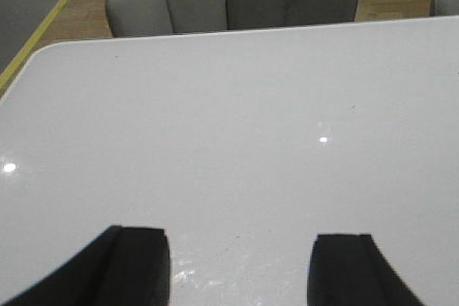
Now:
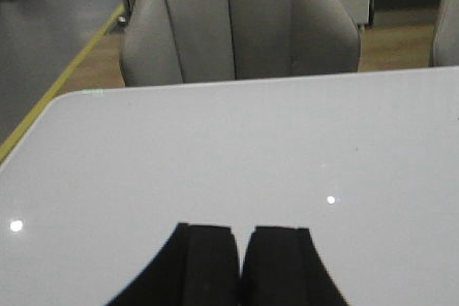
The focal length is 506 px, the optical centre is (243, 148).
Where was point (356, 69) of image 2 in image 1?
[353, 16]
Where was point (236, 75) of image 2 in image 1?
[228, 24]
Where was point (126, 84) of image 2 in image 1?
[113, 32]
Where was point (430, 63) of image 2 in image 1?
[431, 9]
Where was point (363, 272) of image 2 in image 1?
hidden
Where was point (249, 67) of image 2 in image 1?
[242, 15]
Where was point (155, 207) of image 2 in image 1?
[145, 170]
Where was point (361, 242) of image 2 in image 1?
[355, 208]
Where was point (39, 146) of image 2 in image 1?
[23, 103]
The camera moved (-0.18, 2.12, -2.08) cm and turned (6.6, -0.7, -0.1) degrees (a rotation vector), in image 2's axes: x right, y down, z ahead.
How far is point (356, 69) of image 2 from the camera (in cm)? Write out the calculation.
Same point in image 1: (353, 16)
Lens distortion: small
With the camera's turn undone = (353, 16) rotated by (-6.6, 0.7, 0.1) degrees = (357, 77)
Disparity in y = 77 - 69 = 8 px, too small to triangulate
Depth ≈ 104.2 cm
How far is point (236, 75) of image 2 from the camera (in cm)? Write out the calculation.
Same point in image 1: (228, 24)
Lens distortion: small
With the camera's turn undone = (228, 24) rotated by (-6.6, 0.7, 0.1) degrees = (235, 84)
Disparity in y = 84 - 75 = 9 px, too small to triangulate
Depth ≈ 116.0 cm
